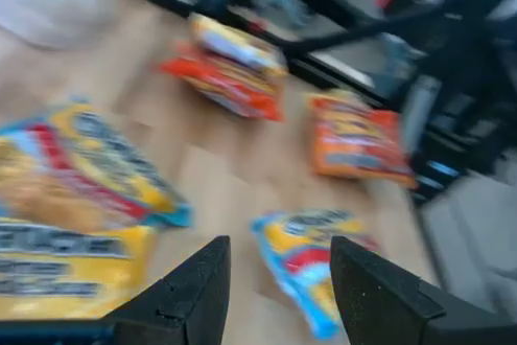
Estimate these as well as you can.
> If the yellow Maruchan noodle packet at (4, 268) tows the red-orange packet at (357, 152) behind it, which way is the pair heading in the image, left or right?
Left
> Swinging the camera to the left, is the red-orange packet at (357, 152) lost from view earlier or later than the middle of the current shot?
Earlier
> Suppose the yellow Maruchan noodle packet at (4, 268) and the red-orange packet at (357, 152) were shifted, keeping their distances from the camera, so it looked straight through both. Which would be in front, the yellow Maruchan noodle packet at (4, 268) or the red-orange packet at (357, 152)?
The yellow Maruchan noodle packet
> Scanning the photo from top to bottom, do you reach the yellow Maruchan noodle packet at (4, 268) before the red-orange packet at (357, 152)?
No
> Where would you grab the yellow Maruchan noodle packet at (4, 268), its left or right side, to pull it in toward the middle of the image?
Right
